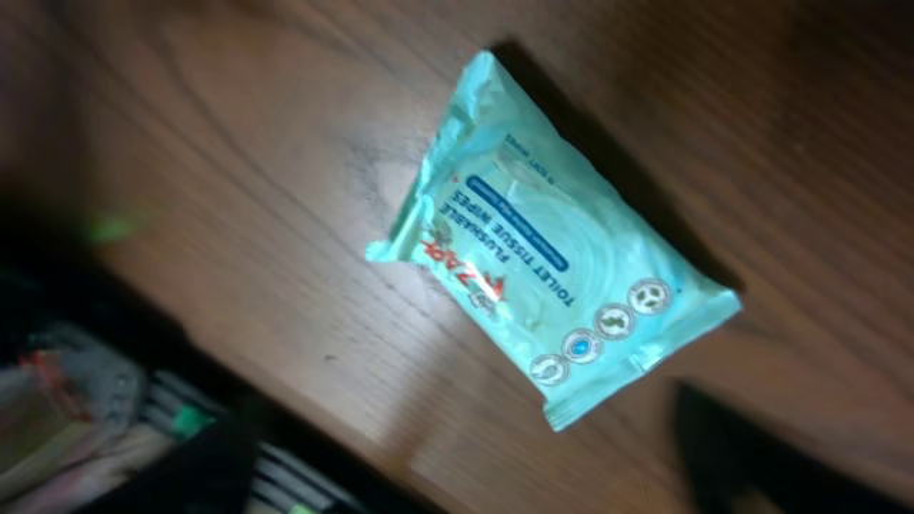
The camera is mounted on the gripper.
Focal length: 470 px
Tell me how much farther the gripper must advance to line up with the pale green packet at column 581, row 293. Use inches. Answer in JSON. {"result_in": 2.9}
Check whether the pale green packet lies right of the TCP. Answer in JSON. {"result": true}
